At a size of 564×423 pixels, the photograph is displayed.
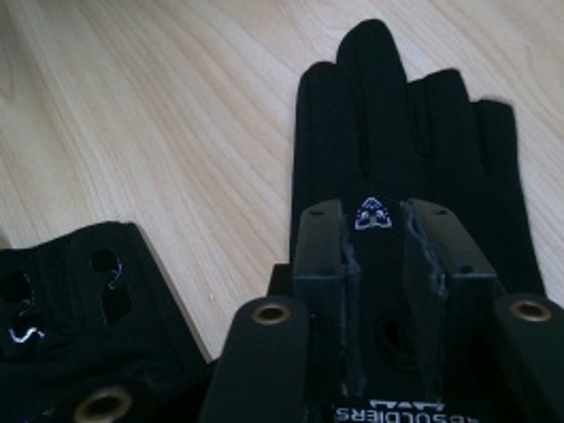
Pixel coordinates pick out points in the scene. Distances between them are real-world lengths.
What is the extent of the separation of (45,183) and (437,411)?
0.614 ft

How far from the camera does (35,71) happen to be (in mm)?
238

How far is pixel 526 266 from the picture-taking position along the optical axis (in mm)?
173

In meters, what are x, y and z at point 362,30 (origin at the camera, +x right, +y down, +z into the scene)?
(0.040, -0.088, 0.220)

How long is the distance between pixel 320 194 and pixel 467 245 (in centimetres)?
11.5

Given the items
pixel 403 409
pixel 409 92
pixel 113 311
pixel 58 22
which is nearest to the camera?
pixel 403 409

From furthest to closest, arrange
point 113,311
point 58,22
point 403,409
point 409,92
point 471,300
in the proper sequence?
point 58,22, point 409,92, point 113,311, point 403,409, point 471,300

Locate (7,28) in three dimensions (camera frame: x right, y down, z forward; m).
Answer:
(-0.137, -0.093, 0.248)

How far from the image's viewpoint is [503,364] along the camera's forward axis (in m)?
0.06

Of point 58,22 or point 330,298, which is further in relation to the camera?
point 58,22

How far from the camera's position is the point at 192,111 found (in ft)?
0.73

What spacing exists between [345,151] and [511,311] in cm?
13.4

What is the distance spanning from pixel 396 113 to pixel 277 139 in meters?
0.06

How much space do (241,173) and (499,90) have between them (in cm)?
13.1

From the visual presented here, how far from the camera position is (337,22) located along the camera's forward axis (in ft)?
0.78

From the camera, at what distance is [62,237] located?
0.20m

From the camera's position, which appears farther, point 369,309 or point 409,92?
point 409,92

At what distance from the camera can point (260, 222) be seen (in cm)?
20.2

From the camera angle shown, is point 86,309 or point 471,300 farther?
point 86,309

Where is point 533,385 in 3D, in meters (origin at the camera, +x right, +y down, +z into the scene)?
(0.031, 0.021, 0.053)

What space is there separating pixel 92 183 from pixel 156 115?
0.138 ft

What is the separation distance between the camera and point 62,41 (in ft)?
0.80

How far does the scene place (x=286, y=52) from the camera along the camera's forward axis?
0.23 metres
